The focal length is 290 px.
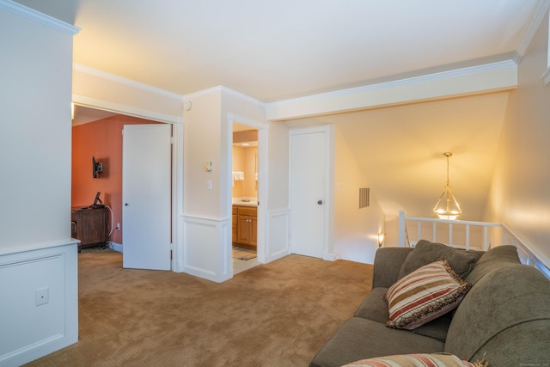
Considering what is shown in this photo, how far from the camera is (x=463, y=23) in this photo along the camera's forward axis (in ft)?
6.63

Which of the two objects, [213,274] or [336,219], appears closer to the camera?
[213,274]

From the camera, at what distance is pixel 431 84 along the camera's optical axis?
9.77 feet

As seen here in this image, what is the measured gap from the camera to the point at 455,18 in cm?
196

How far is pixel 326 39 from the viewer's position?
225 centimetres

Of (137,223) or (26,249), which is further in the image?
(137,223)

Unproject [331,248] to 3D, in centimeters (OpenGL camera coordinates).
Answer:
(87, -101, -440)

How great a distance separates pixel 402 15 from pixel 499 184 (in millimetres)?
2645

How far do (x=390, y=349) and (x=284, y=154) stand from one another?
3519 millimetres

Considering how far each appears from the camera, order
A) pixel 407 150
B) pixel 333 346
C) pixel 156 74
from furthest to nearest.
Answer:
1. pixel 407 150
2. pixel 156 74
3. pixel 333 346

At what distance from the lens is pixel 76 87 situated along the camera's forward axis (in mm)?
2791

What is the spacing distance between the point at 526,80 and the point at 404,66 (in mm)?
952

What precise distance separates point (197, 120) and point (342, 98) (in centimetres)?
186

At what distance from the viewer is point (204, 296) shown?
10.0ft

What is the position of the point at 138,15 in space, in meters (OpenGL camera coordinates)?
(-0.93, 1.15, -1.95)

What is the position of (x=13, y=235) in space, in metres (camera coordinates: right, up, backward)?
(-1.75, -0.35, -1.92)

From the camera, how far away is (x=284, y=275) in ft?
12.2

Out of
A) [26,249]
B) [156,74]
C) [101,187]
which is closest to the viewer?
[26,249]

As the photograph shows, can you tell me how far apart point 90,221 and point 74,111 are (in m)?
1.87

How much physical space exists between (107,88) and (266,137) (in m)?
2.06

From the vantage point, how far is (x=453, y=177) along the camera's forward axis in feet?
14.7

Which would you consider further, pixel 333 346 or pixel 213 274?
pixel 213 274

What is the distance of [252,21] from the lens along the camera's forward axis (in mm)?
2025
